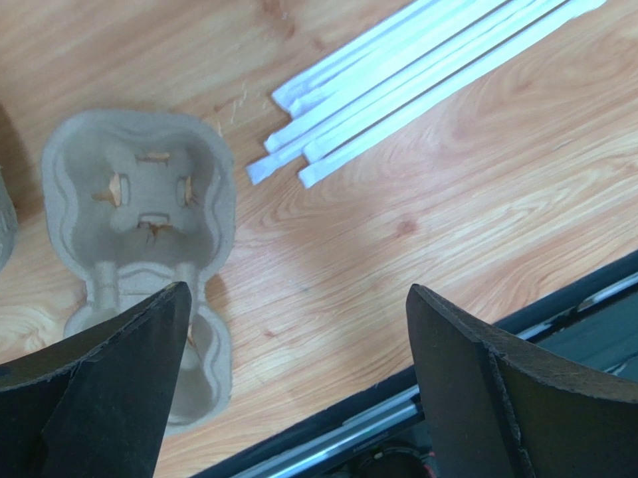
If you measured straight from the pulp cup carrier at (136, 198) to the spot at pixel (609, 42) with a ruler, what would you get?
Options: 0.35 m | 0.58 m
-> 0.35 m
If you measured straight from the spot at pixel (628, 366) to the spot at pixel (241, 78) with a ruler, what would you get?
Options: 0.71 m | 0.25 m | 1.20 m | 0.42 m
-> 0.42 m
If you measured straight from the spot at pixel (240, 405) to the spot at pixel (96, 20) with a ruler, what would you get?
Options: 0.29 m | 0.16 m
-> 0.29 m
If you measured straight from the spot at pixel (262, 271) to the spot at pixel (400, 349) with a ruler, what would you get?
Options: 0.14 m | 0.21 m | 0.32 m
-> 0.14 m
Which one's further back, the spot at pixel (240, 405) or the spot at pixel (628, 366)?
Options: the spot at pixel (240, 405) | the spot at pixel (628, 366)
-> the spot at pixel (628, 366)
